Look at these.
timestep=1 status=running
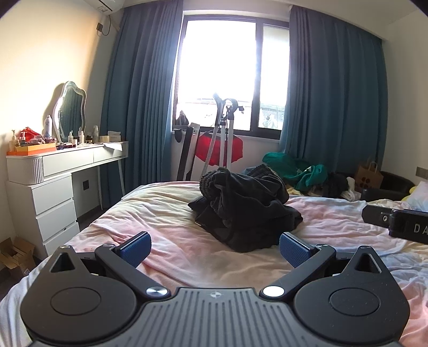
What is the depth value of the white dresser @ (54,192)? 3.0 ft
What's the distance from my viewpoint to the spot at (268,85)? 6.1 ft
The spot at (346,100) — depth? 5.2 ft
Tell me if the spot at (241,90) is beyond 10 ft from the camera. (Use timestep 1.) No
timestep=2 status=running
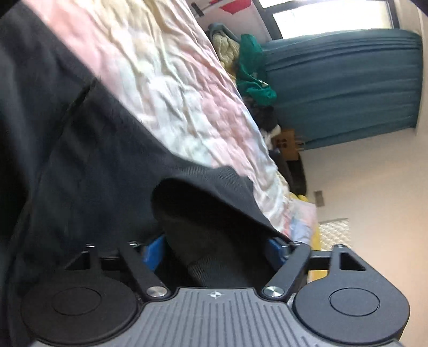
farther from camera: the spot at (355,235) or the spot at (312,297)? The spot at (355,235)
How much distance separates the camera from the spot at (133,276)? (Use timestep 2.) 0.2 ft
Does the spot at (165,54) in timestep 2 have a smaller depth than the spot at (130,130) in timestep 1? Yes
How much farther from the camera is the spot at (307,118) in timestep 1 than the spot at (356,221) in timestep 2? 1.0 ft
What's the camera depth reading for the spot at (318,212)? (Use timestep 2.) 5.4 ft
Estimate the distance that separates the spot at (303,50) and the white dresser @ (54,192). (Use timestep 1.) 7.8 ft
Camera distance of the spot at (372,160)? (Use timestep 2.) 5.2 ft
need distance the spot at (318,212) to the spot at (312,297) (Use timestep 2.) 6.1 ft
